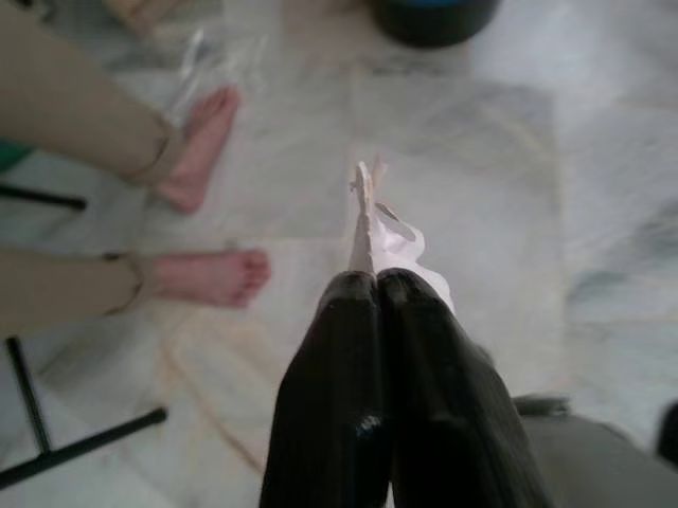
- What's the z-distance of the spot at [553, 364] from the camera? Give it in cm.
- About 60.0 cm.
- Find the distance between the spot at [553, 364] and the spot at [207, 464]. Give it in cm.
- About 54.1 cm.
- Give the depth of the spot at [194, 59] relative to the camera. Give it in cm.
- About 82.0 cm.
